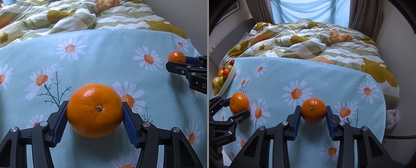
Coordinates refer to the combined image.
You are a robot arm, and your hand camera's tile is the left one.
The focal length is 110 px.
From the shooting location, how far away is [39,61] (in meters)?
0.159

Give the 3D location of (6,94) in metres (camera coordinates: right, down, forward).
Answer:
(-0.161, 0.023, 0.125)

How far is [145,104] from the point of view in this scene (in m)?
0.150

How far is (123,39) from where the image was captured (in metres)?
0.202

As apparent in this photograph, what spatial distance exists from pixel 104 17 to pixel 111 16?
1.75 inches

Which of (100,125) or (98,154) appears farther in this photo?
(98,154)

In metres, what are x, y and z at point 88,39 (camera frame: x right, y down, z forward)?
(-0.028, -0.086, 0.192)

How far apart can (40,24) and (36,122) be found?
1.820 feet

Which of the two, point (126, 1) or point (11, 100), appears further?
point (126, 1)

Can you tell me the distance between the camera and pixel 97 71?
0.538 feet

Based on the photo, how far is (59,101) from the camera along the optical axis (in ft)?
0.449

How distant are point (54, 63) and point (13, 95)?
9.1 cm

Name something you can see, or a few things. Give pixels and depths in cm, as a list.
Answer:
- light-blue daisy-print cloth [96,56]: 17.6 cm

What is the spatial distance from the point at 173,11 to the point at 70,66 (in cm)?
92.6

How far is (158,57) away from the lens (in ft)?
0.634

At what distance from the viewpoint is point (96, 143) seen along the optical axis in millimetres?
121

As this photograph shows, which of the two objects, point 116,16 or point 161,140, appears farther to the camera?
point 116,16

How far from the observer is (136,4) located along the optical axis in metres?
0.650
